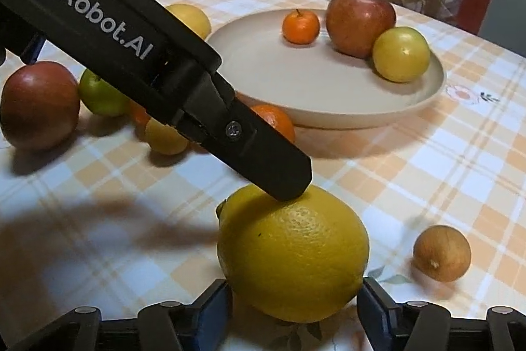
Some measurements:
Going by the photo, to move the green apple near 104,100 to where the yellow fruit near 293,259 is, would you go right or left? right
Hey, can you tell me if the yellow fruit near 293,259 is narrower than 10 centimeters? Yes.
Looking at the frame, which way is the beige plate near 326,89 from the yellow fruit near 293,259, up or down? up
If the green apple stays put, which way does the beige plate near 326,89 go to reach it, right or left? left
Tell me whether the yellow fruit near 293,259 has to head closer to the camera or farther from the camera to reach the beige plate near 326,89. farther
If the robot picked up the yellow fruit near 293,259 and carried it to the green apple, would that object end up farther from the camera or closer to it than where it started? farther
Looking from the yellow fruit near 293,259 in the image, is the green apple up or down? up
